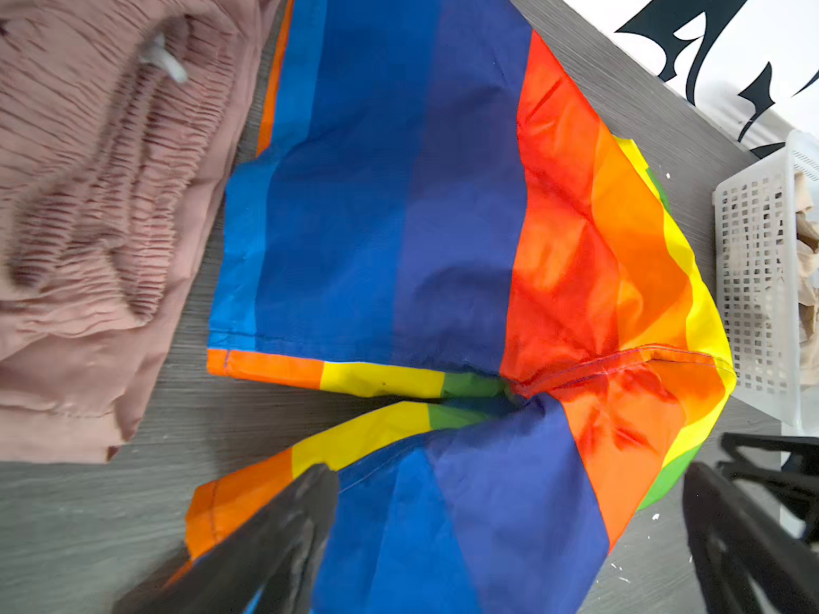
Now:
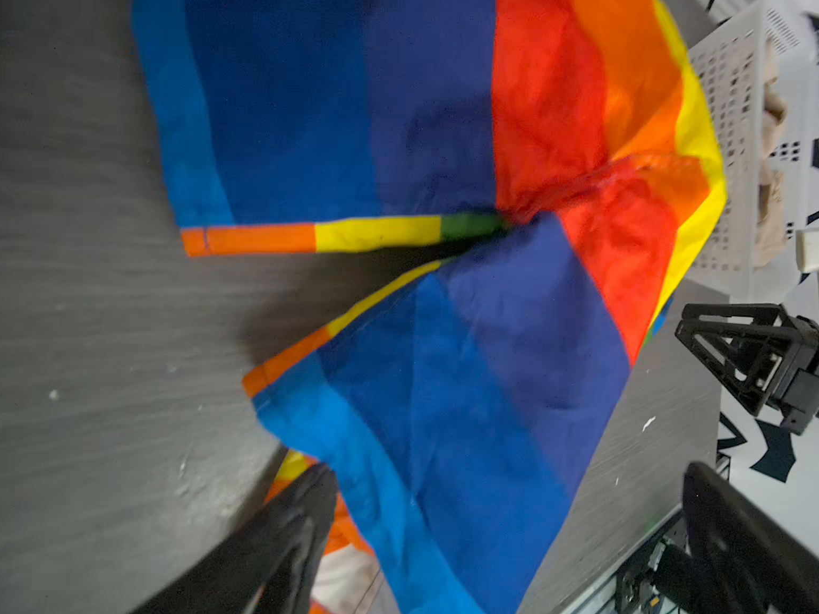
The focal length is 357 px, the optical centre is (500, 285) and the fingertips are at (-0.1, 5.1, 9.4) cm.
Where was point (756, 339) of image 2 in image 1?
[804, 494]
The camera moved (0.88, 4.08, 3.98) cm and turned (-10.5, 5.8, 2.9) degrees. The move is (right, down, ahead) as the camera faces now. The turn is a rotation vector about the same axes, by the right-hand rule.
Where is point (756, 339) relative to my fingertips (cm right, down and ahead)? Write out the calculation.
In image 1: (804, 494)
Lens distortion: small, but non-square pixels can throw off triangulation
Depth: about 26.6 cm
Right of the camera: about 19.0 cm
Down from the camera: about 3.8 cm
From the fingertips = (right, down, depth) - fingertips = (19.0, 3.8, 26.6) - (-0.1, 5.1, 9.4) = (19.1, -1.3, 17.2) cm
If I closed now, would that point be between the fingertips? no
